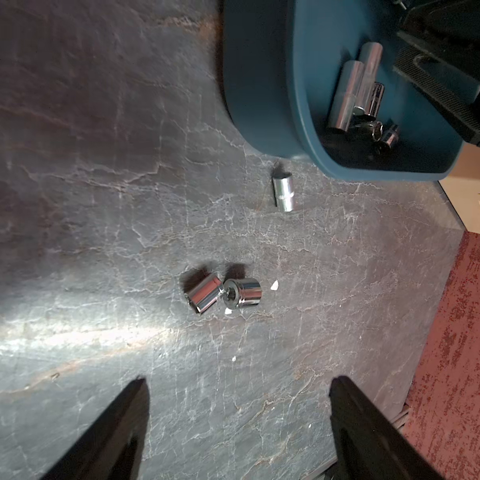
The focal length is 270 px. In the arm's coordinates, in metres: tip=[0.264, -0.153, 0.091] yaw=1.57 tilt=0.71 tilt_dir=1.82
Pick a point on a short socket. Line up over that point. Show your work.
Short socket: at (203, 295)
Going straight down, the gripper lands at: (148, 297)
Gap right in the image ~ 0.029 m
Gap up in the image ~ -0.003 m
Image right, in the arm's axes = (cos(yaw), sin(yaw)) = (cos(1.57), sin(1.57)) = (0.001, 1.000)
Image up, in the arm's axes = (-sin(yaw), cos(yaw)) = (-1.000, 0.001)
Move = gap right * image right + gap up * image up = 0.029 * (0.001, 1.000) + (-0.003) * (-1.000, 0.001) = (0.003, 0.029) m
New position = tip + move = (0.264, -0.153) + (0.003, 0.029) = (0.267, -0.124) m
Distance to move = sqrt(0.003**2 + 0.029**2) = 0.029 m
Already lined up (within 0.02 m)? 0.029 >= 0.02, so no
